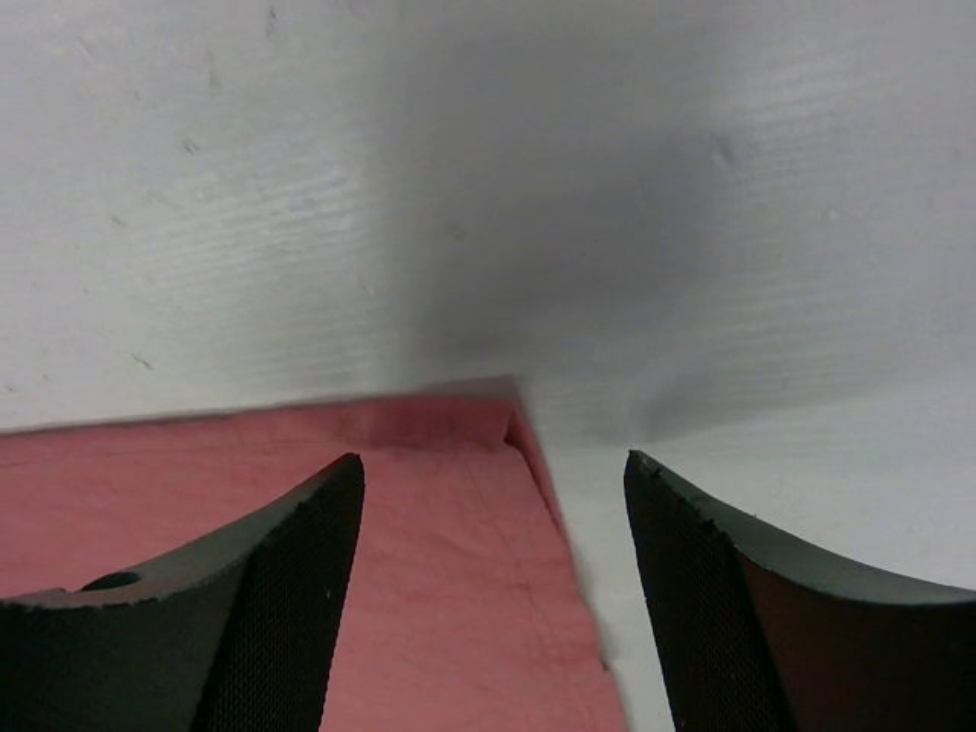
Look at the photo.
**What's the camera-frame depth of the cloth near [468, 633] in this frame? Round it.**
9 in.

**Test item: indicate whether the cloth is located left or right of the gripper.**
Left.

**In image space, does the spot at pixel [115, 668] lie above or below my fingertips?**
Below.

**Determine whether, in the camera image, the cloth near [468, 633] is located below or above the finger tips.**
Below.

